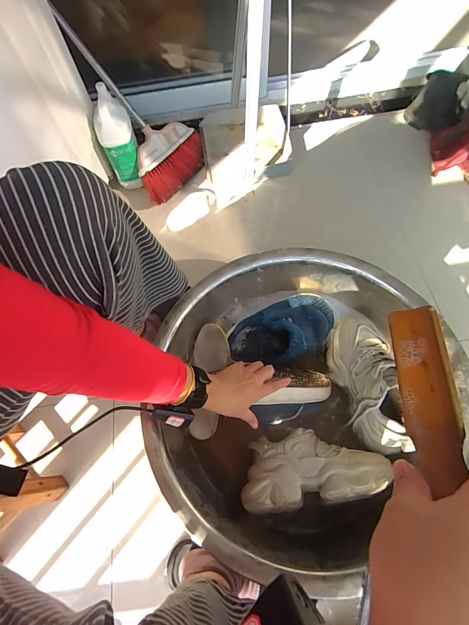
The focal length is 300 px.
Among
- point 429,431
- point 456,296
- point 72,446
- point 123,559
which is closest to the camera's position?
point 429,431

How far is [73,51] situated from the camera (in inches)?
29.69

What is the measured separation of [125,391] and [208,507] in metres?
0.272

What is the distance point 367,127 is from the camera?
3.429 ft

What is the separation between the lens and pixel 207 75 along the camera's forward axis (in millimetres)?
1019

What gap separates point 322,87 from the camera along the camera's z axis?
1.083 meters

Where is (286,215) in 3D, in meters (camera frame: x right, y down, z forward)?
(0.151, -0.283, 0.890)

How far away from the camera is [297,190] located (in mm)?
943

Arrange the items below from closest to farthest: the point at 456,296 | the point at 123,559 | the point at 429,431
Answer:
the point at 429,431 → the point at 123,559 → the point at 456,296

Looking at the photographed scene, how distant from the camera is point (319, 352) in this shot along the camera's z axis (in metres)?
0.692

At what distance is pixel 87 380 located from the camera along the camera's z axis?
327 mm

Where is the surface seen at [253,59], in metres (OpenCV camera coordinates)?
(0.058, -0.807, 0.975)

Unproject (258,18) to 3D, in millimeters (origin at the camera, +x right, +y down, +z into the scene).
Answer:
(63, -786, 817)

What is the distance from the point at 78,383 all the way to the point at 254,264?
41.8cm

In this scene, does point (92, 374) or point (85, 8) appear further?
point (85, 8)

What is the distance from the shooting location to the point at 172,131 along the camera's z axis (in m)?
0.948

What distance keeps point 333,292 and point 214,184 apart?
1.720ft

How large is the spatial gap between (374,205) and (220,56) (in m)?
1.012

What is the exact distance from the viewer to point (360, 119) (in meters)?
1.062

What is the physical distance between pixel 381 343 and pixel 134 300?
48.1 cm

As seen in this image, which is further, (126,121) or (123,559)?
(126,121)

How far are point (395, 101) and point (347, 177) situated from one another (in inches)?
18.46
